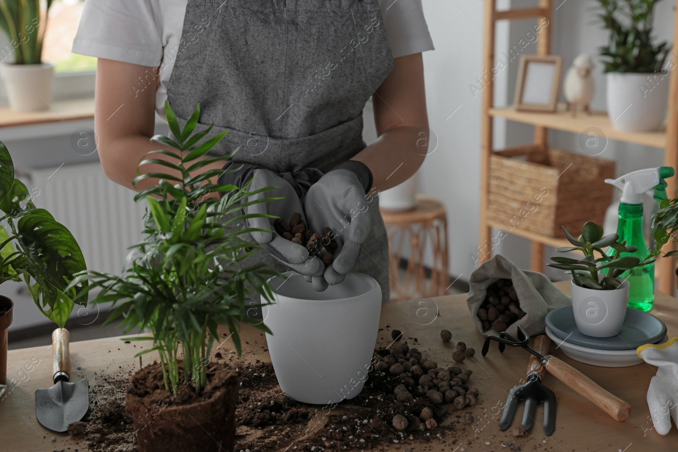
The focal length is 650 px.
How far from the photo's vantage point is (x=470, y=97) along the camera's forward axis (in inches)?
122

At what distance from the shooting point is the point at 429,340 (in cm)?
104

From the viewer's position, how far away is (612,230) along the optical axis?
7.02 feet

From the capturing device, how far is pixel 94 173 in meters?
2.77

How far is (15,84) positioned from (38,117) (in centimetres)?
17

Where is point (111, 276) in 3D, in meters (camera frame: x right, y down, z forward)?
(-0.24, 0.05, 0.67)

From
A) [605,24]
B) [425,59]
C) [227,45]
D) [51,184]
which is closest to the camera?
[227,45]

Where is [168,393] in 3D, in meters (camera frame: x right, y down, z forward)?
(-0.19, 0.18, 0.71)

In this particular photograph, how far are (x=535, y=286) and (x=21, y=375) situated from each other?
835mm

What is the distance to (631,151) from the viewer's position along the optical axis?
2.62 m

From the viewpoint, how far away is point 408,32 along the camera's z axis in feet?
4.21

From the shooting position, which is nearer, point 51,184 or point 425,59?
point 51,184

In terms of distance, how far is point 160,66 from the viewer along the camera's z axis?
117 cm

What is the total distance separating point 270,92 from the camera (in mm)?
1177

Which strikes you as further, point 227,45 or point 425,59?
point 425,59

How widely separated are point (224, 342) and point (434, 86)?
98.6 inches

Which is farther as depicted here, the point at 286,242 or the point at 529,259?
the point at 529,259

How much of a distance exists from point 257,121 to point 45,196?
1874mm

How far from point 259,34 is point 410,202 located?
5.44ft

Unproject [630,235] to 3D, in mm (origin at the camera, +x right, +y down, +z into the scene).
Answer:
(484, 16, 1070)

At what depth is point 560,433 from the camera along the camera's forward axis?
78 centimetres

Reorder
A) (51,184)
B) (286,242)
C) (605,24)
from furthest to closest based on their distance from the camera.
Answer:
(51,184) → (605,24) → (286,242)

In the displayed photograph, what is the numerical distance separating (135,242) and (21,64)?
87 centimetres
